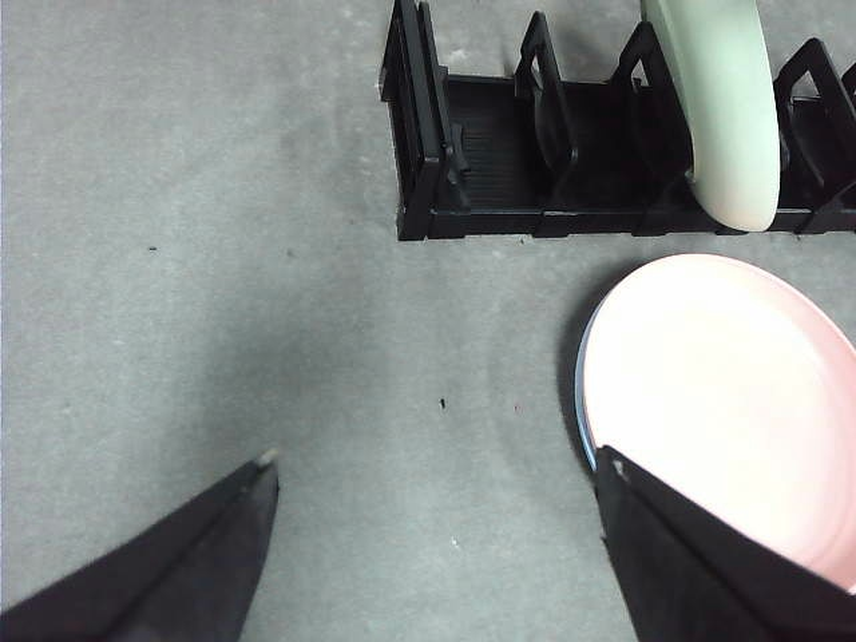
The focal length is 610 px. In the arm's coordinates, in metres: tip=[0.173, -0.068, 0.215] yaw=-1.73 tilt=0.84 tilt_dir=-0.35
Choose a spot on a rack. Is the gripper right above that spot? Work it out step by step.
Rack: pixel (480, 147)
Going straight down, the gripper lands at: (357, 561)
Gap right in the picture ~ 0.066 m
Gap up in the picture ~ 0.256 m
Picture right, in the arm's axes = (cos(yaw), sin(yaw)) = (cos(-1.73), sin(-1.73)) = (-0.159, -0.987)
Picture up, in the arm's axes = (-sin(yaw), cos(yaw)) = (0.987, -0.159)
Move = gap right * picture right + gap up * picture up = 0.066 * (-0.159, -0.987) + 0.256 * (0.987, -0.159) = (0.242, -0.106) m
New position = tip + move = (0.173, -0.068) + (0.242, -0.106) = (0.415, -0.174) m
Length of the move = sqrt(0.242**2 + (-0.106)**2) = 0.264 m
Lined up (within 0.02 m)? 0.264 >= 0.02, so no
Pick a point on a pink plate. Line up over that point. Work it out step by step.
Pink plate: pixel (736, 388)
Going straight down, the gripper lands at: (357, 561)
Gap right in the picture ~ 0.227 m
Gap up in the picture ~ 0.102 m
Picture right, in the arm's axes = (cos(yaw), sin(yaw)) = (cos(-1.73), sin(-1.73)) = (-0.159, -0.987)
Picture up, in the arm's axes = (-sin(yaw), cos(yaw)) = (0.987, -0.159)
Move = gap right * picture right + gap up * picture up = 0.227 * (-0.159, -0.987) + 0.102 * (0.987, -0.159) = (0.065, -0.240) m
New position = tip + move = (0.173, -0.068) + (0.065, -0.240) = (0.238, -0.308) m
Length of the move = sqrt(0.065**2 + (-0.240)**2) = 0.249 m
Lined up already (within 0.02 m)? 0.249 >= 0.02, so no
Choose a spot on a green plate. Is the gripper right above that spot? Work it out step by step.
Green plate: pixel (728, 122)
Going straight down, the gripper lands at: (357, 561)
Gap right in the picture ~ 0.149 m
Gap up in the picture ~ 0.179 m
Picture right, in the arm's axes = (cos(yaw), sin(yaw)) = (cos(-1.73), sin(-1.73)) = (-0.159, -0.987)
Picture up, in the arm's axes = (-sin(yaw), cos(yaw)) = (0.987, -0.159)
Move = gap right * picture right + gap up * picture up = 0.149 * (-0.159, -0.987) + 0.179 * (0.987, -0.159) = (0.153, -0.176) m
New position = tip + move = (0.173, -0.068) + (0.153, -0.176) = (0.326, -0.244) m
Length of the move = sqrt(0.153**2 + (-0.176)**2) = 0.233 m
Lined up (within 0.02 m)? 0.233 >= 0.02, so no
